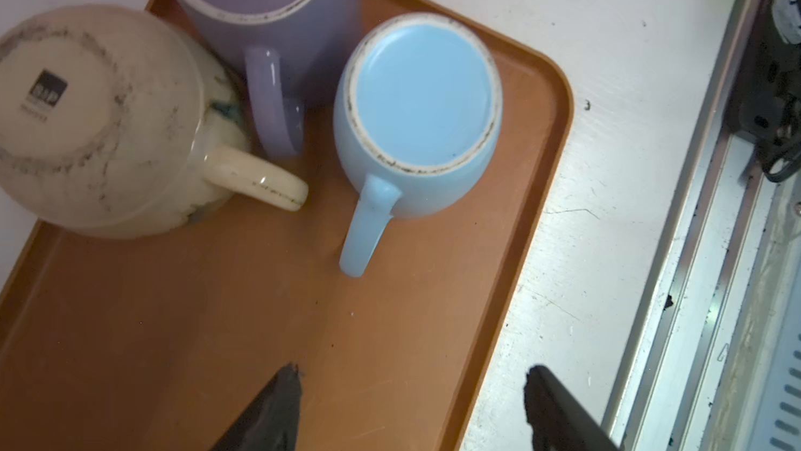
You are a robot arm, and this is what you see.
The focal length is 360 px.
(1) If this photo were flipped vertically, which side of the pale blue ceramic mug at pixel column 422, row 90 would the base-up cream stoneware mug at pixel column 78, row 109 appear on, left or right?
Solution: Left.
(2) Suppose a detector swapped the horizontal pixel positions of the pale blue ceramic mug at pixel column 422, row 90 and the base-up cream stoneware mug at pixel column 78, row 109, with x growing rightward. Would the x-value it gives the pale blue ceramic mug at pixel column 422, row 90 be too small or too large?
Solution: Too small.
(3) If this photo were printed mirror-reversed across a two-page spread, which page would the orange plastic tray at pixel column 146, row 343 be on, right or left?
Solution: Right.
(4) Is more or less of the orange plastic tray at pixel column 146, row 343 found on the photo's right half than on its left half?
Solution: Less.
